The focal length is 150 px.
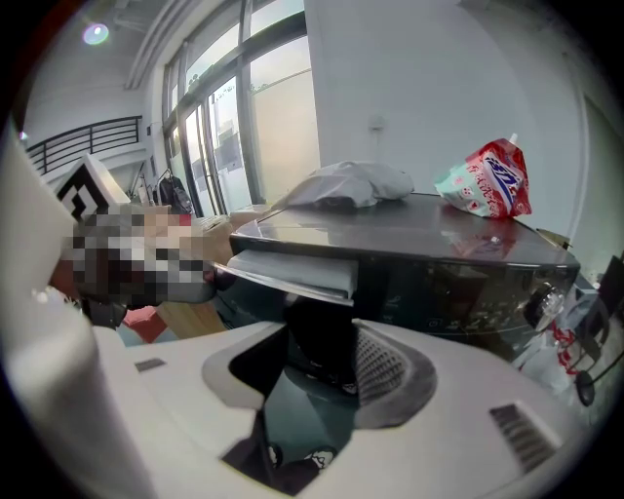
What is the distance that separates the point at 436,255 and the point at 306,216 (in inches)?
8.04

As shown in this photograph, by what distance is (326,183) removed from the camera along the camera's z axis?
281mm

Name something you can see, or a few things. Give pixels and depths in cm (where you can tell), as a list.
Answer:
- red-and-white packet [487,179]
- white cloth [350,183]: 26.1 cm

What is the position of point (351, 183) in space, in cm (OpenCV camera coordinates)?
(6.2, -12.2, 26.1)

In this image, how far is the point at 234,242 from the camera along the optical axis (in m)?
0.215

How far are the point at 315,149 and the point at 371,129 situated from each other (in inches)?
23.57

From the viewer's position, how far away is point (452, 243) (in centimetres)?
12.4

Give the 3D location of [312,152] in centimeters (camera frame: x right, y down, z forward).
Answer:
(-5.5, -86.9, 119.3)

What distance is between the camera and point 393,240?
143 mm

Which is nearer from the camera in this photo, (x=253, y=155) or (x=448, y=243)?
(x=448, y=243)

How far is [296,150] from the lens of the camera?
1.238 meters

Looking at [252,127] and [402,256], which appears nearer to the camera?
[402,256]

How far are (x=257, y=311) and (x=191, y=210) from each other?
2992mm

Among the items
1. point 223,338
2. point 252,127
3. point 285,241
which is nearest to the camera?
point 223,338

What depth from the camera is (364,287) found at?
14.2cm

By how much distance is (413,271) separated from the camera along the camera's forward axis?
11.7cm

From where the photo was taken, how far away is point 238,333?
6.8 cm

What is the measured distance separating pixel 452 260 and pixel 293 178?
4.973 ft
